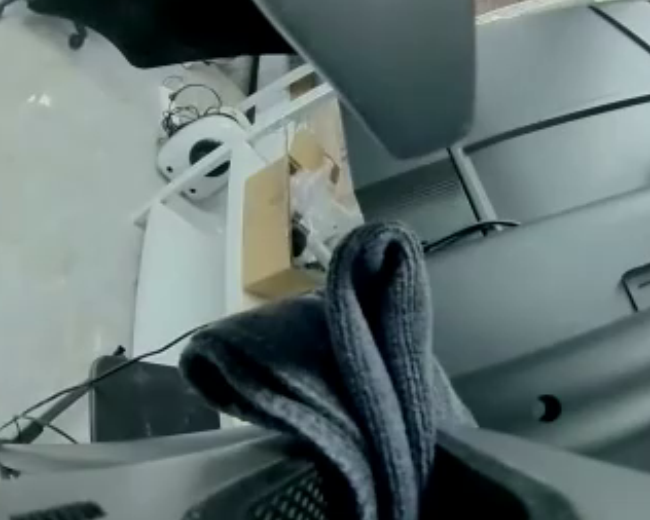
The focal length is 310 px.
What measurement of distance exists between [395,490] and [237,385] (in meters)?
0.053

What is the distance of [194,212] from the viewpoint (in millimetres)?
1555

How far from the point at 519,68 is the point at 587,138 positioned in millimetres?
150

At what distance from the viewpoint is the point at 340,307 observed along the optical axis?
3.35 inches

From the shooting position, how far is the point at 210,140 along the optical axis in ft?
4.372

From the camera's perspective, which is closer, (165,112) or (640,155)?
(640,155)

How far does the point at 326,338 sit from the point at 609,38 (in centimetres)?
53.8

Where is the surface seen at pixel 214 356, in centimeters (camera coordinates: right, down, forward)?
(-3.4, 2.9, 9.1)

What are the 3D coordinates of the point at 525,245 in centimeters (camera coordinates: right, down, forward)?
(14.5, -1.2, 19.7)

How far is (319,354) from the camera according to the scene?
0.090 m

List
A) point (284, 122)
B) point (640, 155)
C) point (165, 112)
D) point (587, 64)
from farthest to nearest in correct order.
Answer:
point (165, 112) → point (284, 122) → point (587, 64) → point (640, 155)

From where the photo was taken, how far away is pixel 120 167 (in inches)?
50.71

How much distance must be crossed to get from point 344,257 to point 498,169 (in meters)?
0.256

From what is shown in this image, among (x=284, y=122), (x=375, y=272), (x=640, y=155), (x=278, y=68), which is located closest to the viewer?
(x=375, y=272)

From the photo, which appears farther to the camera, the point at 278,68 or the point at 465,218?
the point at 278,68

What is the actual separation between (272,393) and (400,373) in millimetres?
36

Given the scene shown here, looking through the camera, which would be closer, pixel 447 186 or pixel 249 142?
pixel 447 186

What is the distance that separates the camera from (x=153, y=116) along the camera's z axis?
1.557 meters

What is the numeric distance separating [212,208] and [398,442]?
1749 mm

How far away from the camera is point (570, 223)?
0.188 m

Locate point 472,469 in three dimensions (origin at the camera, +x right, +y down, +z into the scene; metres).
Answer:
(0.035, 0.053, 0.062)

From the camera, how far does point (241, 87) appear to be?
2.535 meters

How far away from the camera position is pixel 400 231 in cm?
8.7
